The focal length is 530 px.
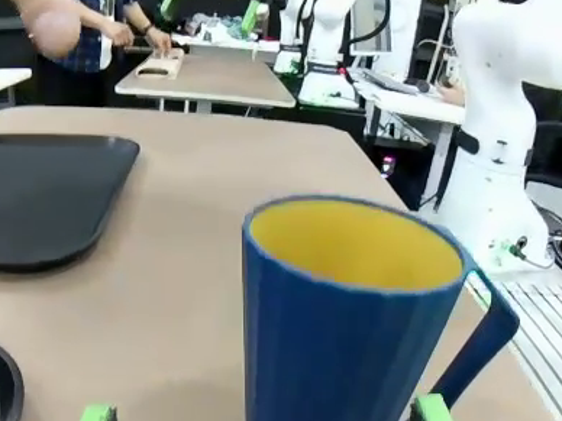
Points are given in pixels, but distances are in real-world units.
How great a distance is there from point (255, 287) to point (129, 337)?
0.16 meters

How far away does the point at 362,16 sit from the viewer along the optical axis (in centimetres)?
251.5

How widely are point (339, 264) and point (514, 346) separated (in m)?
0.48

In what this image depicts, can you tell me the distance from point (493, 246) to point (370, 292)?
660 millimetres

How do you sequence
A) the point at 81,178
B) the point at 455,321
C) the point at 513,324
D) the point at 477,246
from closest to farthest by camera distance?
1. the point at 513,324
2. the point at 455,321
3. the point at 81,178
4. the point at 477,246

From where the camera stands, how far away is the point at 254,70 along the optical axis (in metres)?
2.40

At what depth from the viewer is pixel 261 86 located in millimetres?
1999

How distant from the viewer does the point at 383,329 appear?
14.8cm

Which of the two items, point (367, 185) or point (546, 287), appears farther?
point (546, 287)

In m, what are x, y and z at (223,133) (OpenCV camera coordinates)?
(-0.083, -0.113, 0.762)

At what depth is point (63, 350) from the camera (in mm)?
271

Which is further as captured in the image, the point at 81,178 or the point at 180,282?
the point at 81,178

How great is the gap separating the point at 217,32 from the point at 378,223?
3.94 meters

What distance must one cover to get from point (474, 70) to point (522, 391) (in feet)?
1.84

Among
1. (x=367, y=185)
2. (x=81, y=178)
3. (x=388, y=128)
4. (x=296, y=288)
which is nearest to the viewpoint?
(x=296, y=288)

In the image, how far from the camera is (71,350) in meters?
0.27

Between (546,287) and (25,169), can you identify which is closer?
(25,169)

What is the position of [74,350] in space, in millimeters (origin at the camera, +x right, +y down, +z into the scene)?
(-117, 77, 272)

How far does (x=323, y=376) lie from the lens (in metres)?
0.16

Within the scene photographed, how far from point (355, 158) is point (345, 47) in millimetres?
1449

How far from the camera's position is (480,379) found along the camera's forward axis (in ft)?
0.97

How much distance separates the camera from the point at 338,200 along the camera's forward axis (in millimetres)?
209

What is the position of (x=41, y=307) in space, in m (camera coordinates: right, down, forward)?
(-0.153, 0.059, 0.307)
